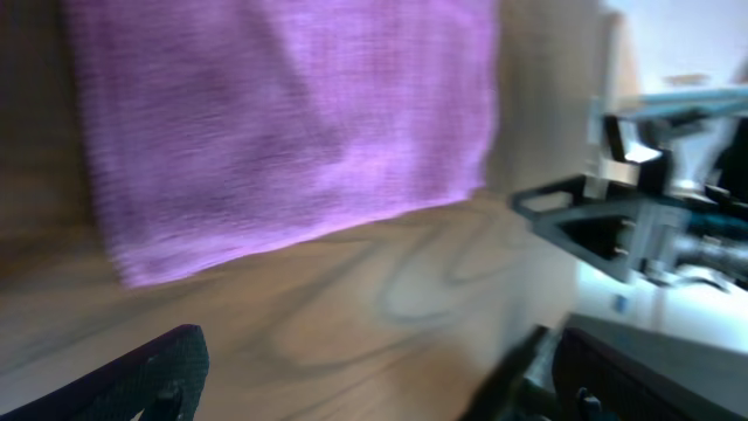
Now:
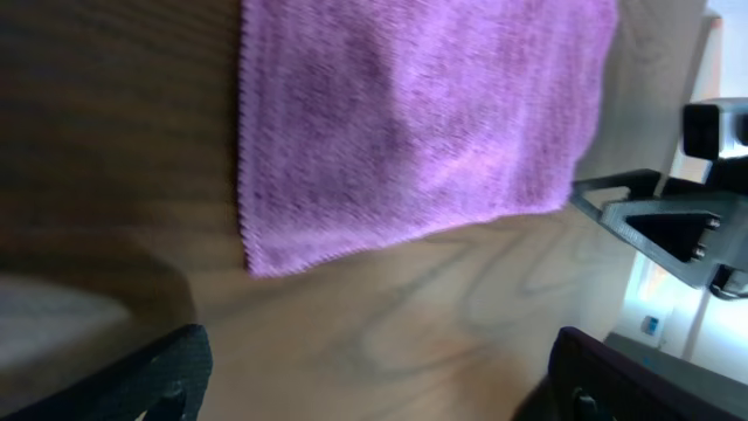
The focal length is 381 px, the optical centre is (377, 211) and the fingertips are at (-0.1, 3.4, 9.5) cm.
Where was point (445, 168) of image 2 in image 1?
[328, 173]
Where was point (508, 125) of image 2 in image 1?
[394, 129]
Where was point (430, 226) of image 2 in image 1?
[324, 227]
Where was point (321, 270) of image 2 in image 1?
[203, 277]
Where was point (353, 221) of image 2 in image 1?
[234, 228]
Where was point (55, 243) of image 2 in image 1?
out of view
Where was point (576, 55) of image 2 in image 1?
[458, 62]
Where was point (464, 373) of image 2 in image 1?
[399, 364]
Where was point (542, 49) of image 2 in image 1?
[420, 59]
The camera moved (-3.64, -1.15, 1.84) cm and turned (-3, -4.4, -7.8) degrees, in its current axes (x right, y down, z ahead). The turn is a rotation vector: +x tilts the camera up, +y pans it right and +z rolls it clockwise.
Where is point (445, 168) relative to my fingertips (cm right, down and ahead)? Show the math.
Same point in image 1: (328, 173)
Lens distortion: small
With the camera's turn undone = (328, 173) rotated by (3, 4.4, 7.8) degrees = (364, 149)
Shift in x = 364 - 445 = -81 px
Pixels from centre = 364 - 377 = -13 px
Depth = (focal length * move right - pixels from centre * move ahead) / shift = (381 * (-3.64) - (-13) * 1.84) / (-81) = (-1386.84 - (-23.92)) / (-81) = -1362.92 / (-81) = 16.8 cm
Right of the camera = (x - centre x) * depth / focal length = (445 - 377) * 16.8 / 381 = 3.0 cm
Down from the camera = (y - centre y) * depth / focal length = (168 - 211) * 16.8 / 381 = -1.9 cm
From the fingertips = (right, down, depth) - fingertips = (3.0, -1.9, 16.8) - (-0.1, 3.4, 9.5) = (3.1, -5.3, 7.3) cm
If I closed now, would that point be between the fingertips? no
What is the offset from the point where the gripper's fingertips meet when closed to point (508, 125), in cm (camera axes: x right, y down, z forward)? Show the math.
Same point in image 1: (394, 129)
Lens distortion: small
With the camera's turn undone = (394, 129) rotated by (3, 4.4, 7.8) degrees = (436, 112)
Shift in x = 436 - 508 = -72 px
Pixels from centre = 436 - 377 = 59 px
Depth = (focal length * move right - pixels from centre * move ahead) / shift = (381 * (-3.64) - 59 * 1.84) / (-72) = (-1386.84 - 108.56) / (-72) = -1495.4 / (-72) = 20.8 cm
Right of the camera = (x - centre x) * depth / focal length = (508 - 377) * 20.8 / 381 = 7.2 cm
Down from the camera = (y - centre y) * depth / focal length = (125 - 211) * 20.8 / 381 = -4.7 cm
From the fingertips = (right, down, depth) - fingertips = (7.2, -4.7, 20.8) - (-0.1, 3.4, 9.5) = (7.3, -8.1, 11.3) cm
If I closed now, would that point be between the fingertips? no
